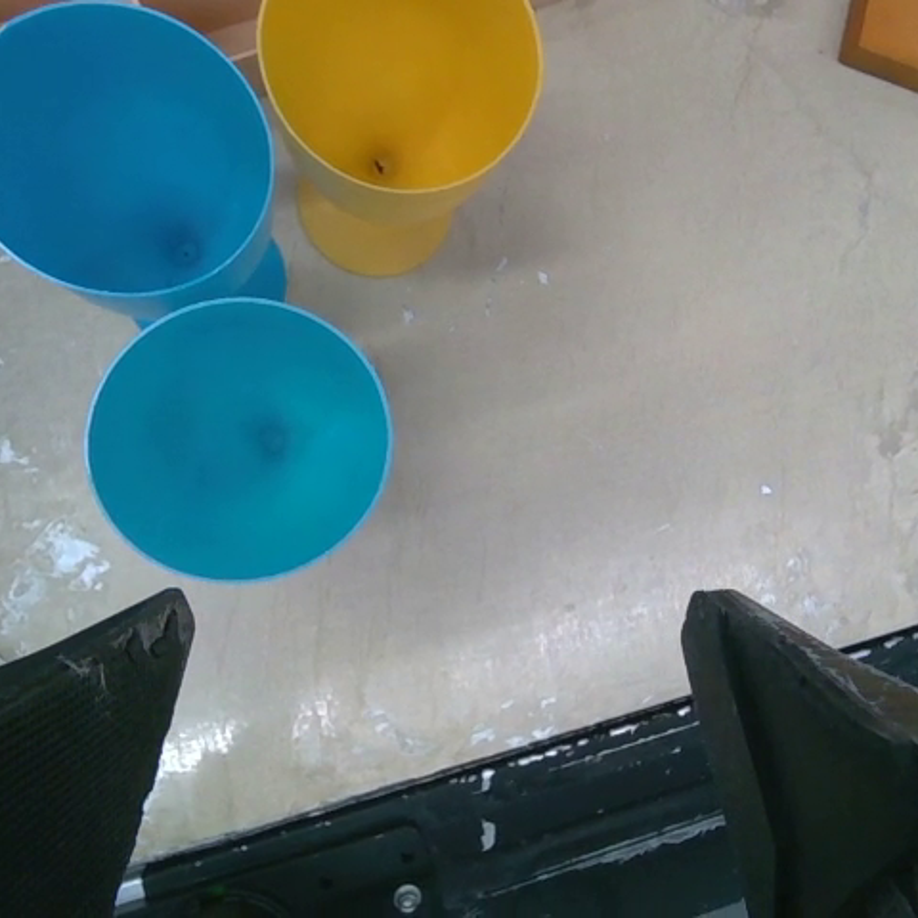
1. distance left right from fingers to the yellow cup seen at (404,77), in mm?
left by 28 mm
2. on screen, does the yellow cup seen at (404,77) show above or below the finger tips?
above
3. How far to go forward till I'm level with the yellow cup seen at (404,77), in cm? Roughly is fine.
24 cm
